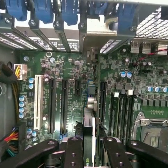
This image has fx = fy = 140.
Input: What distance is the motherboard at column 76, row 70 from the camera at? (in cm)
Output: roughly 22.4 centimeters
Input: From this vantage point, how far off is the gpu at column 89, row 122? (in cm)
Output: roughly 13.5 centimeters
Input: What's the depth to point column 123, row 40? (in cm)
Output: roughly 13.0 centimeters
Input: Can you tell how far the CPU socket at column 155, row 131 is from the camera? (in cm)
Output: roughly 23.2 centimeters
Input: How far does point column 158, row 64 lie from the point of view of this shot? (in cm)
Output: roughly 22.7 centimeters
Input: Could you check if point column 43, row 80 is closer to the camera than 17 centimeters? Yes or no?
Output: no
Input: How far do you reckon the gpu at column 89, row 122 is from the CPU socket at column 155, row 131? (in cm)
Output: roughly 15.7 centimeters
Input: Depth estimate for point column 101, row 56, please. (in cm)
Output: roughly 22.6 centimeters
